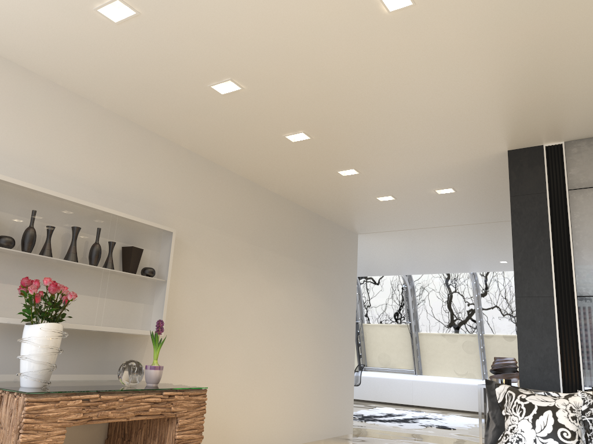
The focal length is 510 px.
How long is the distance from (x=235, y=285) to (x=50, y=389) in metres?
2.62

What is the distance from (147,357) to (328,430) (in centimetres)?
331

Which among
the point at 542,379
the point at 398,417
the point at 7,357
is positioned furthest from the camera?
the point at 398,417

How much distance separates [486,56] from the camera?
3216mm

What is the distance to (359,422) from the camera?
8.59 meters

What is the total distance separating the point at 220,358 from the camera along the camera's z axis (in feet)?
16.7

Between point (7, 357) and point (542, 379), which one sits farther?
point (542, 379)

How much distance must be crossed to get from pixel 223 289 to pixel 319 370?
2.15 metres

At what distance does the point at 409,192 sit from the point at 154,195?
9.39 feet

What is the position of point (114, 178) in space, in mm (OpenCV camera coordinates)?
(-1496, -360, 4233)

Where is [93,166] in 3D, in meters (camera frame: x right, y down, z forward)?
(-1.61, -0.44, 4.07)

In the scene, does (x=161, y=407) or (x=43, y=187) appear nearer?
(x=161, y=407)

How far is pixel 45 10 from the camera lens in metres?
3.02

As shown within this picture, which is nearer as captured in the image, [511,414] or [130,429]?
[511,414]

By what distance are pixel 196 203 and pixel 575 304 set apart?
3.42 m

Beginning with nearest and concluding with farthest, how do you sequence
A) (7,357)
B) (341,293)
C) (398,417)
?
(7,357)
(341,293)
(398,417)

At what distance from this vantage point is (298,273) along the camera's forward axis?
6.45m

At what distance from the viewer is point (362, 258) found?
32.5 ft

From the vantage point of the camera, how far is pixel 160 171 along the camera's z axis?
4.67 meters

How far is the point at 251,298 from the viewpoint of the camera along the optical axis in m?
5.61

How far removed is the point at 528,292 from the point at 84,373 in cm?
355

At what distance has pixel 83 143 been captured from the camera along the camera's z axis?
13.2 ft

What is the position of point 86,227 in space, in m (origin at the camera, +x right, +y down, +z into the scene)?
(-1.54, 0.04, 3.78)
